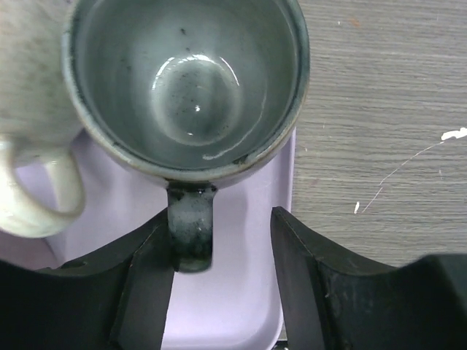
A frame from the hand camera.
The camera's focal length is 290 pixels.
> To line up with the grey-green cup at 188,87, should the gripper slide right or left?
left
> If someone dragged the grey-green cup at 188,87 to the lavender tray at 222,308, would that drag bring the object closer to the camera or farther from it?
farther
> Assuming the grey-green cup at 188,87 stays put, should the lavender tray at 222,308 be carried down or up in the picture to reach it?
up
